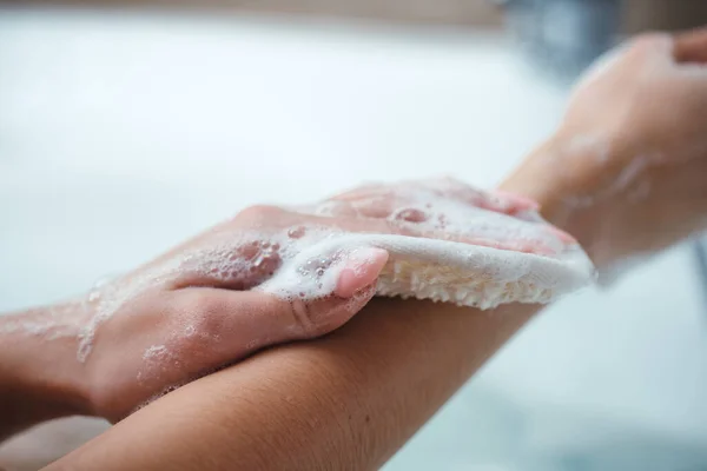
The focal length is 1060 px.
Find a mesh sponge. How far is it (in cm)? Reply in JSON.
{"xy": [448, 271], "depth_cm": 36.1}
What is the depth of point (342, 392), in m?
0.34
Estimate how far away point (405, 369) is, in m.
0.36
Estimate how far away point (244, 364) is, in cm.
34.3
